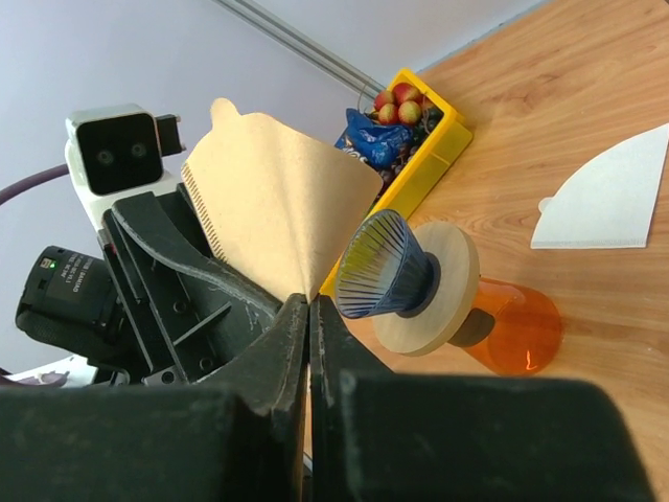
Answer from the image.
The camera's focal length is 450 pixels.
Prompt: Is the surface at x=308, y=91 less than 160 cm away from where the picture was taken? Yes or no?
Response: yes

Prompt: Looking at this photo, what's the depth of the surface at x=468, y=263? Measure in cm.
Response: 34.4 cm

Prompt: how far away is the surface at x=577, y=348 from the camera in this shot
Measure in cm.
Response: 39.8 cm

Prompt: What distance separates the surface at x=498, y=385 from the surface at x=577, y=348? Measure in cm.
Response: 42.0 cm

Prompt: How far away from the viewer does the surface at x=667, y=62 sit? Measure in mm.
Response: 434 mm

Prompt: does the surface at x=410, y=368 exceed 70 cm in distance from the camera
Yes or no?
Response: no

